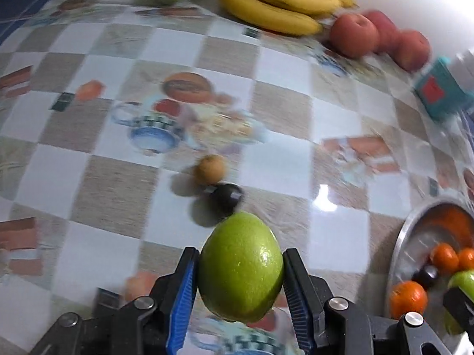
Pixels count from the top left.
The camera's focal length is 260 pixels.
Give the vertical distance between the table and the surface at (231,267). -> 9.8 cm
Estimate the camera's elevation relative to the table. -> 19.9 cm
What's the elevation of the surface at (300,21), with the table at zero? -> 2.6 cm
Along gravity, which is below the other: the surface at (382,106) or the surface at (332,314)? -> The surface at (382,106)
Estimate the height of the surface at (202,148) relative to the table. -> 0.0 cm
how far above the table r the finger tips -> 6.7 cm
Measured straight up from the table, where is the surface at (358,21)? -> 5.3 cm
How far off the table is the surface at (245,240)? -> 9.7 cm
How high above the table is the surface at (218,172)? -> 1.9 cm
